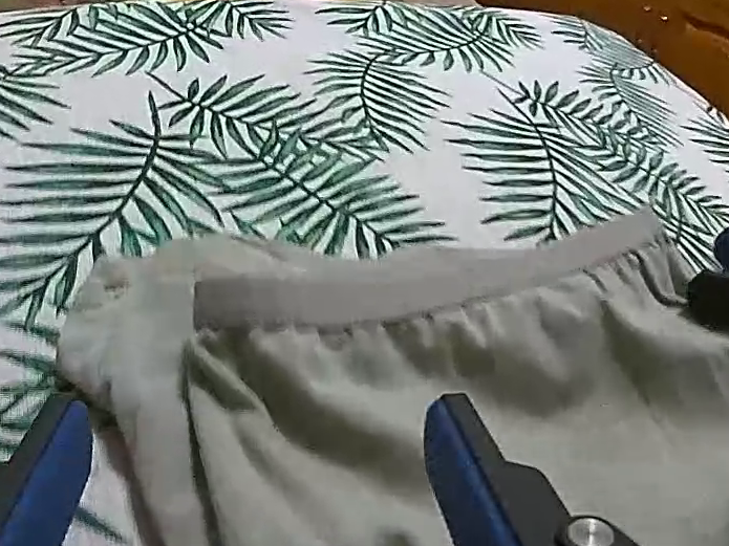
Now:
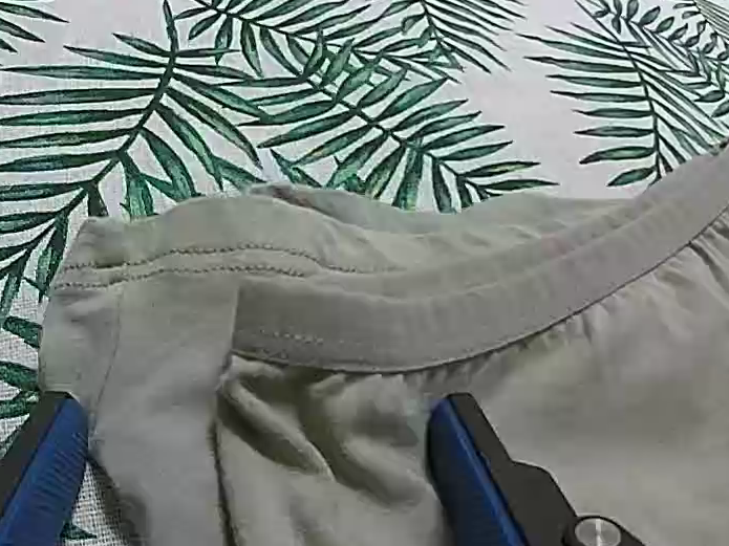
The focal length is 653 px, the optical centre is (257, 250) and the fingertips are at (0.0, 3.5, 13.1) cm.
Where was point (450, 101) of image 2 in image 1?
[376, 176]
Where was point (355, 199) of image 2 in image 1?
[293, 248]
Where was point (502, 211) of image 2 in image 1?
[411, 254]
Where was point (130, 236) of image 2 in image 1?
[129, 265]
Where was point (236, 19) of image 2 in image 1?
[207, 110]
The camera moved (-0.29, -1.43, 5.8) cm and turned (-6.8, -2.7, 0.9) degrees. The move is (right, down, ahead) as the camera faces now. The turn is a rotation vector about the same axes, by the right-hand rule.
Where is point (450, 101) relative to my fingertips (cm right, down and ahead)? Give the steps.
In image 1: (376, 176)
Lens distortion: too large to triangulate
Depth by eye: about 21.9 cm
Right of the camera: about 6.8 cm
Down from the camera: about -5.3 cm
From the fingertips = (right, down, depth) - fingertips = (6.8, -5.3, 21.9) - (0.0, 3.5, 13.1) = (6.8, -8.8, 8.8) cm
Between the fingers? no
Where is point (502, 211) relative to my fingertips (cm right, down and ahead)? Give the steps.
In image 1: (411, 254)
Lens distortion: too large to triangulate
Depth by eye: about 16.9 cm
Right of the camera: about 6.7 cm
Down from the camera: about -1.1 cm
From the fingertips = (right, down, depth) - fingertips = (6.7, -1.1, 16.9) - (0.0, 3.5, 13.1) = (6.7, -4.6, 3.8) cm
Between the fingers? no
